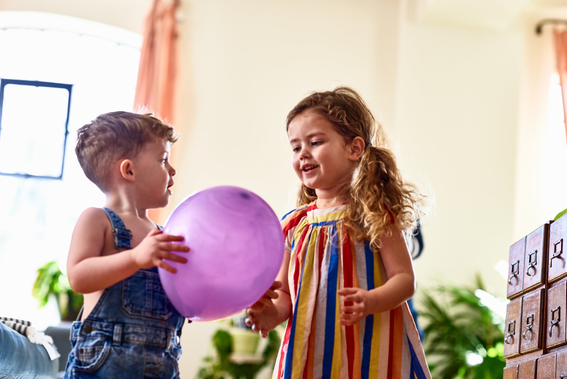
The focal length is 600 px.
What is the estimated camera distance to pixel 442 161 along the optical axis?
15.7 ft

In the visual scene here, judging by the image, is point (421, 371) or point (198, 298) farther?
point (421, 371)

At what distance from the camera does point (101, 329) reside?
124 cm

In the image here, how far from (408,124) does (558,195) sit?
1.38 metres

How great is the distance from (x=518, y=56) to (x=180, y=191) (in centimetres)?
302

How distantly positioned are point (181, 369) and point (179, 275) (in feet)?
11.9

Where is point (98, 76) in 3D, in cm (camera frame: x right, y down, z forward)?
(-160, -98, 516)

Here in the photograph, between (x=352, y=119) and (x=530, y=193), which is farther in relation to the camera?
(x=530, y=193)

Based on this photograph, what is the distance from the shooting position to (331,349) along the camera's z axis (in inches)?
56.1

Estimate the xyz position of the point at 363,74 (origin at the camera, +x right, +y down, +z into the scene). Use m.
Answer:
(0.68, -0.98, 5.09)

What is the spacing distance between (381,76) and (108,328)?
422 cm

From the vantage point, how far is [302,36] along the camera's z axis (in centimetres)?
511

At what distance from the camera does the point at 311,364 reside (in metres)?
1.42

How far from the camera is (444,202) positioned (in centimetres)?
475

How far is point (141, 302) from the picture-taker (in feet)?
4.20

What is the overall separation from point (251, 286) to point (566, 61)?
468 cm

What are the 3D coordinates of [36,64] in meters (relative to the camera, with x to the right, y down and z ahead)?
(-2.14, -1.08, 5.17)

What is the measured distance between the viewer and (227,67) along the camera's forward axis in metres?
5.02

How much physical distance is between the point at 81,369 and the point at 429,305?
11.7 ft

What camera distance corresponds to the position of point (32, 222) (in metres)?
4.85

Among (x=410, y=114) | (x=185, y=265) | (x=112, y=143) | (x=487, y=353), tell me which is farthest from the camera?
(x=410, y=114)

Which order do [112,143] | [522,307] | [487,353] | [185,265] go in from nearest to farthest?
[185,265] < [112,143] < [522,307] < [487,353]

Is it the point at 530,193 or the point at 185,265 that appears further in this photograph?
the point at 530,193
